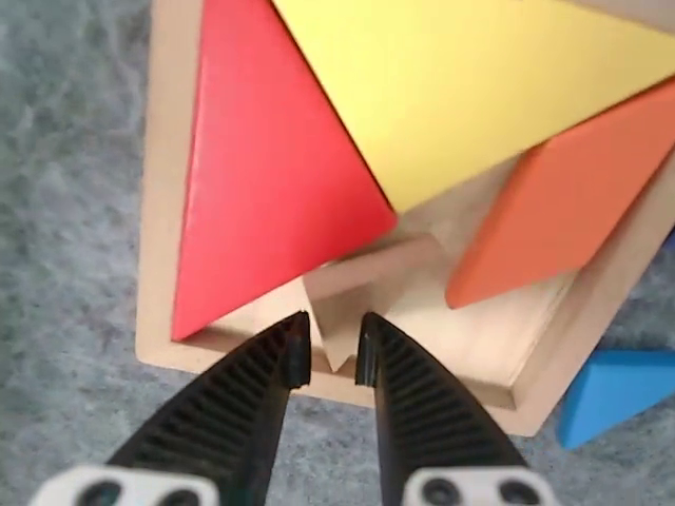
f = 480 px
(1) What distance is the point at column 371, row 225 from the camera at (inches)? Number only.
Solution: 5
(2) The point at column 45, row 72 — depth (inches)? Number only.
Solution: 4
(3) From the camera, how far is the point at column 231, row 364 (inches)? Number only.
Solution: 4
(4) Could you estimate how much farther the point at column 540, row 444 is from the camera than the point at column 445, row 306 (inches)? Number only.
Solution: 1
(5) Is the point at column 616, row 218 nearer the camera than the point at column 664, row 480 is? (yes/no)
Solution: yes
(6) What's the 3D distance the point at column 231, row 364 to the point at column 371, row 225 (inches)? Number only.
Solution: 2
